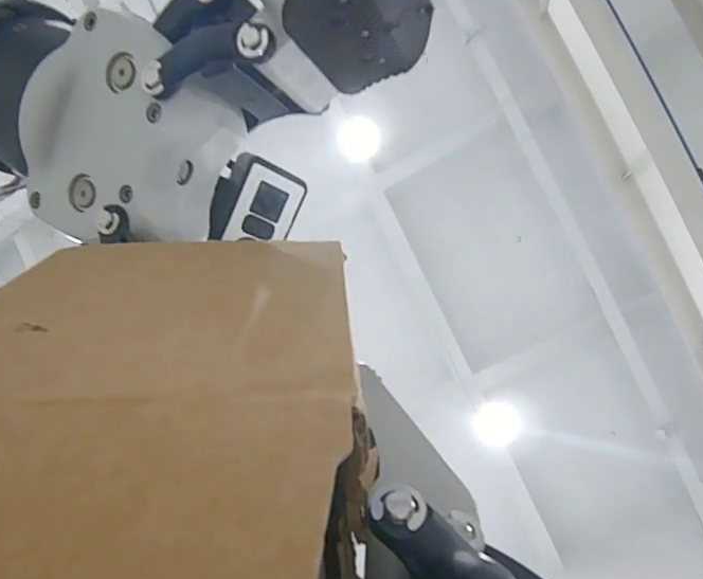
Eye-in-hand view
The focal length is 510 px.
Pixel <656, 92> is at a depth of 4.17 metres.
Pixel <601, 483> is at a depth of 4.34 metres.
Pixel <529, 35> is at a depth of 4.91 metres.
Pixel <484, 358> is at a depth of 4.84 metres.
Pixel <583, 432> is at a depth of 4.46 metres.
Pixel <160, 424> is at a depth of 0.06 metres.
